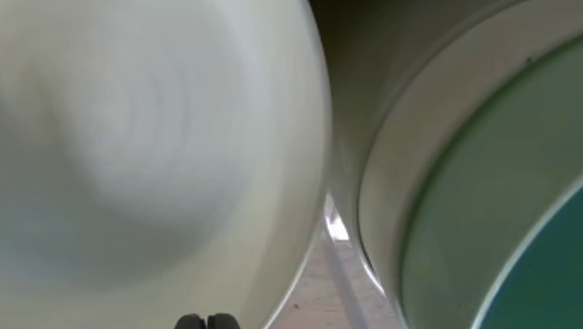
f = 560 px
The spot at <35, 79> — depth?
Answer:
15.6cm
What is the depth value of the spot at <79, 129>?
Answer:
16.3cm
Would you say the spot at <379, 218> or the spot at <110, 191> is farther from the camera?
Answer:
The spot at <110, 191>
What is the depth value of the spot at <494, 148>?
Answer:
9.0cm
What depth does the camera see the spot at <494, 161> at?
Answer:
8.9cm
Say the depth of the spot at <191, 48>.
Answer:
15.7cm
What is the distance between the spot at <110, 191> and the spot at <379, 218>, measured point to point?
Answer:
9.0cm
